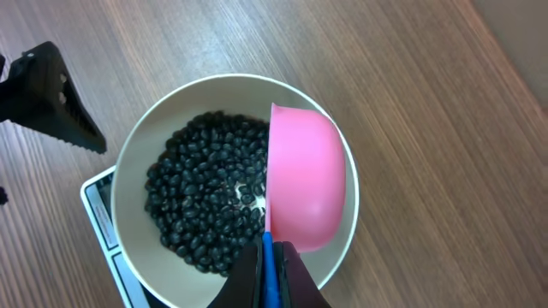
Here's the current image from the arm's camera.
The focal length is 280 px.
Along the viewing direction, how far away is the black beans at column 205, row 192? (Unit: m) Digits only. 0.235
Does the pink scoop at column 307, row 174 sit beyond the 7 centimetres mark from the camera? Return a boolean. true
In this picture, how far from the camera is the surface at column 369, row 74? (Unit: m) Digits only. 0.305
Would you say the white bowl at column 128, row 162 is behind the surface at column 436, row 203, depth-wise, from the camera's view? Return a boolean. false
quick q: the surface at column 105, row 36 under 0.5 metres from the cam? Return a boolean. true
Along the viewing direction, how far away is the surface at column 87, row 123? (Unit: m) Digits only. 0.205
